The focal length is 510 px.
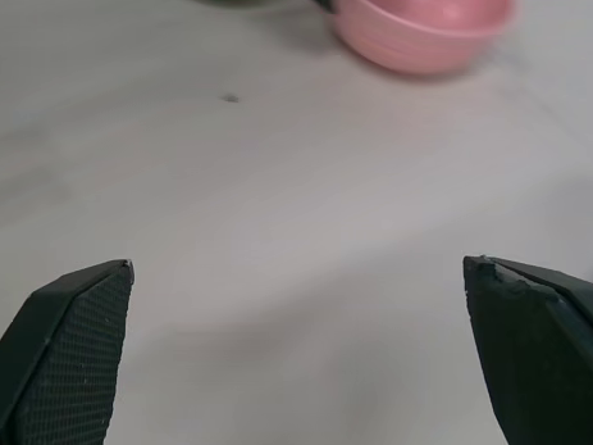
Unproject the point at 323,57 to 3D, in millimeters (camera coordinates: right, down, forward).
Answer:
(18, -112, 343)

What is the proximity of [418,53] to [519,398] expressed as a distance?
272 mm

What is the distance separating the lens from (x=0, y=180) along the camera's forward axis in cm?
24.0

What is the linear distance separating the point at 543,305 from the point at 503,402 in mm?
21

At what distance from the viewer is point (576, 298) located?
75 mm

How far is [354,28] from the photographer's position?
1.052 feet

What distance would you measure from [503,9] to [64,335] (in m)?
0.371

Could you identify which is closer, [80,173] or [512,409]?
[512,409]

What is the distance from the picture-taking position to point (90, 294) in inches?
3.03

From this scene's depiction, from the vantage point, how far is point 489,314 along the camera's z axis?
0.092m

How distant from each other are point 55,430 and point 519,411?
0.069 meters

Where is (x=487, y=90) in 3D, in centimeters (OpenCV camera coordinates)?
(13.6, -9.5, 37.4)

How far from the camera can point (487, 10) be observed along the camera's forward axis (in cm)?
36.8

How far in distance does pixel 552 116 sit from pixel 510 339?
34.2cm

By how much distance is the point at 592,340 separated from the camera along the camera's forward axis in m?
0.069

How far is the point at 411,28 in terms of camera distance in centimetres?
29.7

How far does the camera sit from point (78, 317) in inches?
2.82

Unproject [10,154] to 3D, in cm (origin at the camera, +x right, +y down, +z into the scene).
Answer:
(-14.8, -3.5, 24.9)
